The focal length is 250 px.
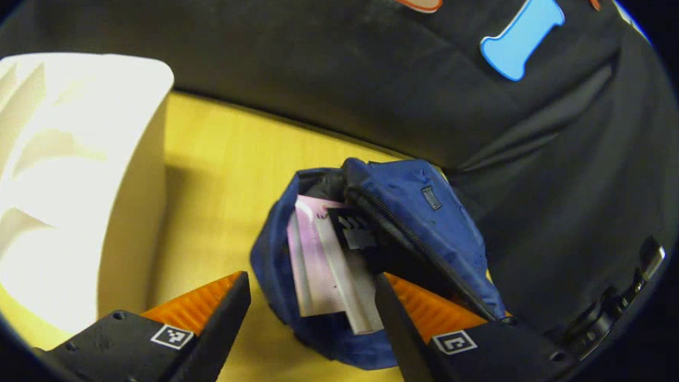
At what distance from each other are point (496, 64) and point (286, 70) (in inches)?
15.56

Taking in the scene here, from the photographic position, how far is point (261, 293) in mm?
265

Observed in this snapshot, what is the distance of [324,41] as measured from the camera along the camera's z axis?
0.307 m

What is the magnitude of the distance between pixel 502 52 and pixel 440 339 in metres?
0.510

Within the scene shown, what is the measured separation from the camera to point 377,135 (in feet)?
1.722

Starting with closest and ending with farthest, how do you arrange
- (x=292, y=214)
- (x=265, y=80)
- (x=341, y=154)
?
(x=292, y=214) → (x=265, y=80) → (x=341, y=154)

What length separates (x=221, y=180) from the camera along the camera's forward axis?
1.063 ft

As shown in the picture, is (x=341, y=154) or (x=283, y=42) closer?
(x=283, y=42)

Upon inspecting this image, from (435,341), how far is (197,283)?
0.867 feet

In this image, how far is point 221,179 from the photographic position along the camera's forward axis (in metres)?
0.325

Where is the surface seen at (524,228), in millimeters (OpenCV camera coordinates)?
(532, 129, 558)

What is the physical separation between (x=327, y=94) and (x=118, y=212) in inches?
15.21

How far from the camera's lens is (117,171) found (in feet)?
0.325

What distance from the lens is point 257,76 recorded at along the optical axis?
1.171ft

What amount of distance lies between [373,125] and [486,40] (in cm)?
30.9

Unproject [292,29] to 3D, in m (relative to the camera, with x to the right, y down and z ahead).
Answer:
(-0.063, -0.264, 0.281)

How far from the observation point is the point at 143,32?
0.219 metres

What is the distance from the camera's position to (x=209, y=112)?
0.384 meters

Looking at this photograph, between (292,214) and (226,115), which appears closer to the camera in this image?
(292,214)

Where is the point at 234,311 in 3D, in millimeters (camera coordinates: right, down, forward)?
(-53, 71, 106)

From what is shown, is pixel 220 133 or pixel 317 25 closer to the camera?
pixel 317 25

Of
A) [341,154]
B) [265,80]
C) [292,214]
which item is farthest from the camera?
[341,154]

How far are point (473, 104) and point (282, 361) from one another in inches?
23.77
